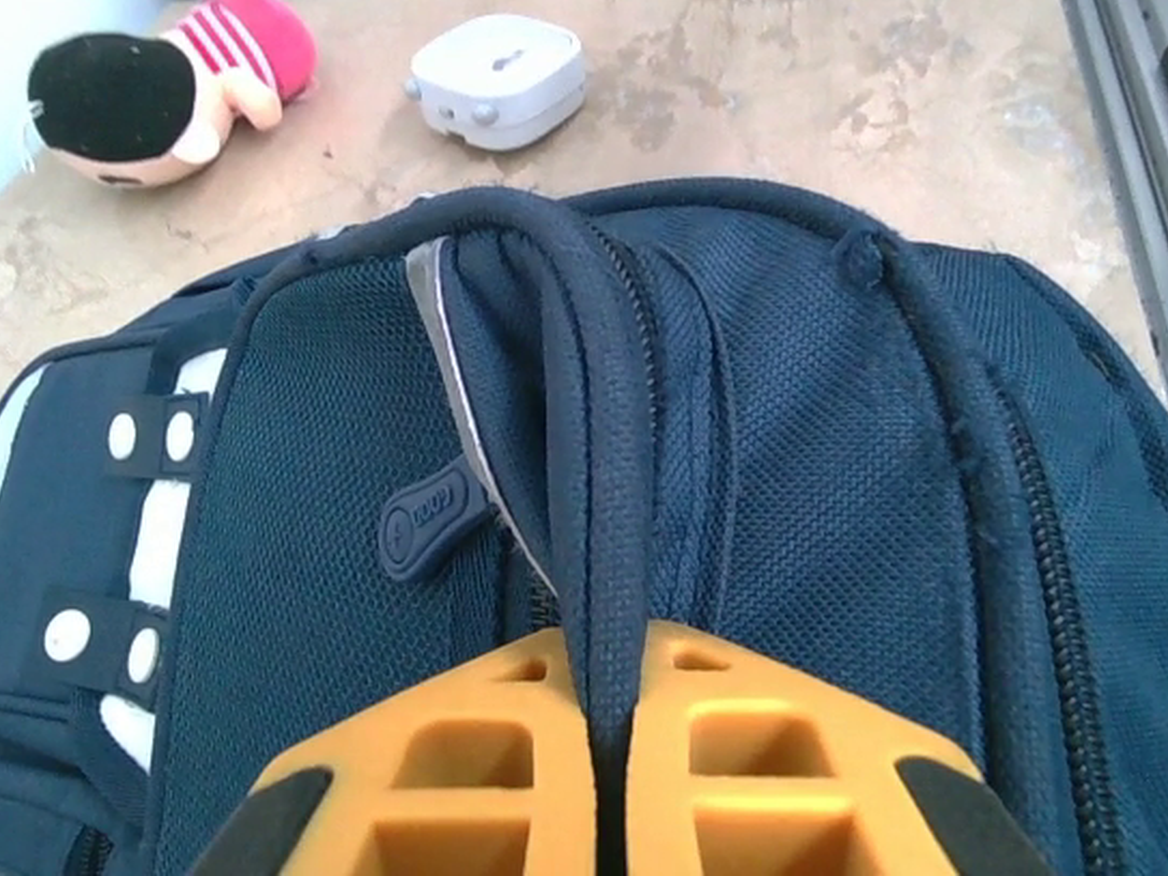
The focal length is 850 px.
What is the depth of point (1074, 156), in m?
0.432
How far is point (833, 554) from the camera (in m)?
0.108
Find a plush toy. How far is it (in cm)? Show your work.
Position in the image: (130, 110)
Edges: (38, 134), (315, 53)
Apparent span = sqrt((315 - 38)**2 + (134 - 53)**2) = 289 px
Real span ~ 17.6 cm
Depth = focal length * real span / apparent span = 850 * 17.6 / 289 = 51.8 cm
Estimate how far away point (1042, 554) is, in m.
0.103
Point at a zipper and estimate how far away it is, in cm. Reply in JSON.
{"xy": [1095, 812], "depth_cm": 9.3}
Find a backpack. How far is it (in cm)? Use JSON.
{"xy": [786, 429], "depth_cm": 11.6}
